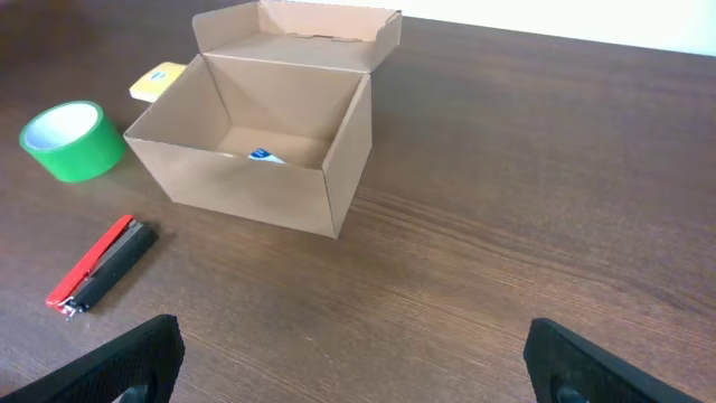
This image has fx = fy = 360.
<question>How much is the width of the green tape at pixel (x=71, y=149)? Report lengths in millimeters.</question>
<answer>~83 millimeters</answer>
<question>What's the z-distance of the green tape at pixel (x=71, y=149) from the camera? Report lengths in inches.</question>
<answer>~15.7 inches</answer>
